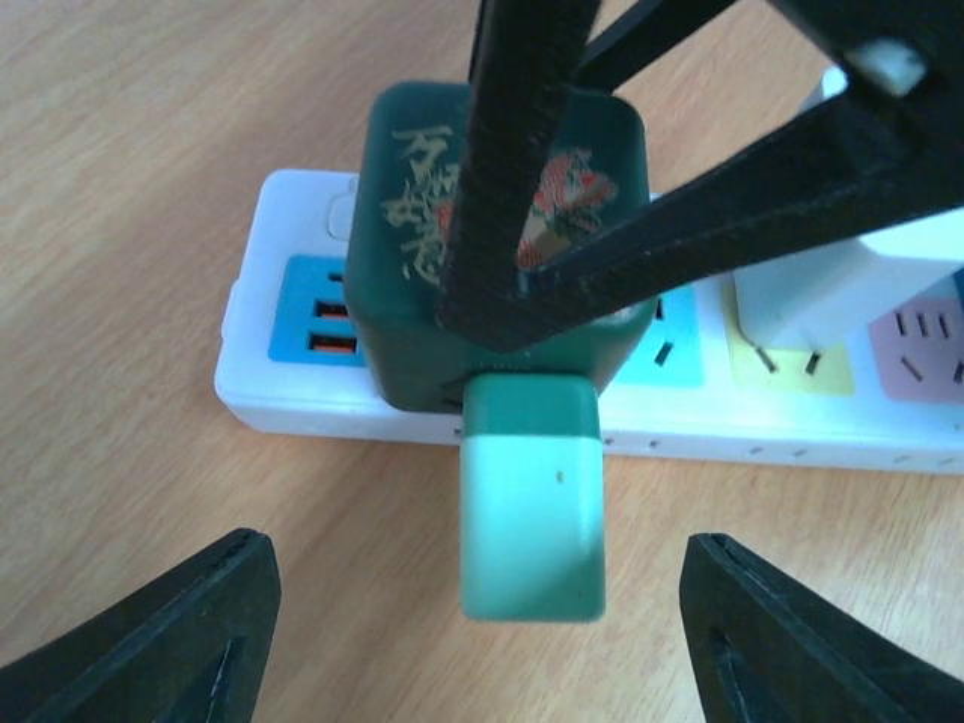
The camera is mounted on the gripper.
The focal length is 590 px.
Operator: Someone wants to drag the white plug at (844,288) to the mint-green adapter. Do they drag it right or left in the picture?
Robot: left
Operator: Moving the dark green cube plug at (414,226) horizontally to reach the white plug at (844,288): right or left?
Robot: right
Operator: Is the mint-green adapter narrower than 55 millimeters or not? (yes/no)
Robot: yes
